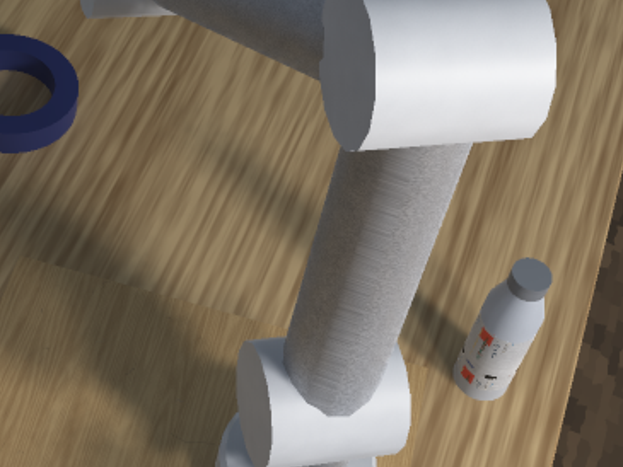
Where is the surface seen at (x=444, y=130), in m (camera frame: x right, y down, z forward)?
(0.065, -0.051, 0.723)

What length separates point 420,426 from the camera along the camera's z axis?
1.116 meters

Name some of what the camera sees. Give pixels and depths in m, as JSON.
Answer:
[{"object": "bottle", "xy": [504, 331], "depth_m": 1.073}]

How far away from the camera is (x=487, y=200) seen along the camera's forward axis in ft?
4.186

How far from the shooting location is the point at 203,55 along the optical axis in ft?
4.338

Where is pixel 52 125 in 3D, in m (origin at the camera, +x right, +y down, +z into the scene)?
(-0.213, -0.089, 1.206)

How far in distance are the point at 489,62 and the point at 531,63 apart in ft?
0.075

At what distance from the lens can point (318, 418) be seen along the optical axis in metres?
0.933

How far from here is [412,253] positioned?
816 mm

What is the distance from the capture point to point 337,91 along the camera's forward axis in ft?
2.453

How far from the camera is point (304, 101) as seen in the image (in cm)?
131.0

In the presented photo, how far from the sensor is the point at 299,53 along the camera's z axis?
78.4cm
